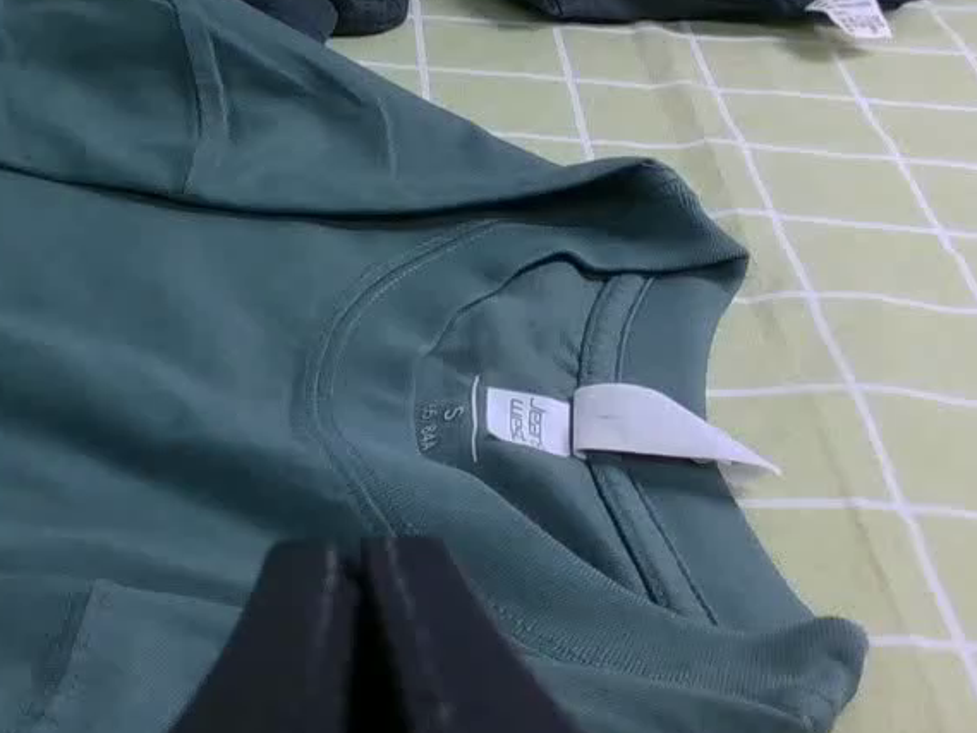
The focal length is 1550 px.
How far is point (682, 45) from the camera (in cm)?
53.8
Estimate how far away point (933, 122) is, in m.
0.504
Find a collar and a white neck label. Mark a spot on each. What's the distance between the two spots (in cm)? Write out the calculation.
Collar: at (639, 327), depth ≈ 39.6 cm
White neck label: at (553, 423), depth ≈ 36.1 cm
Offset in the image plane ≈ 3.4 cm
Depth offset = 39.6 - 36.1 = 3.5 cm
Distance = sqrt(offset in the image plane^2 + depth offset^2) = sqrt(3.4^2 + 3.5^2) = 4.9 cm
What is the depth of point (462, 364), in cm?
37.7
